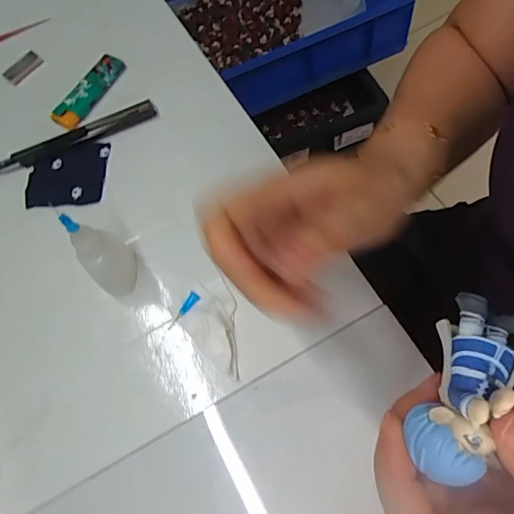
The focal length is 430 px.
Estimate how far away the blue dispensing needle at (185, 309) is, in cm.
29.2
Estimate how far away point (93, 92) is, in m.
0.365
